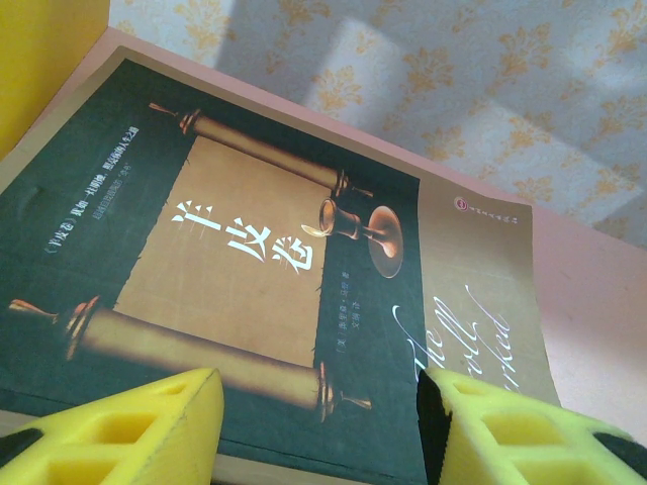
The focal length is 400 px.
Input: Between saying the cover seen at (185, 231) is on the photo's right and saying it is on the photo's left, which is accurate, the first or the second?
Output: the second
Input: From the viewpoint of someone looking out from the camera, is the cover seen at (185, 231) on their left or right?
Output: left
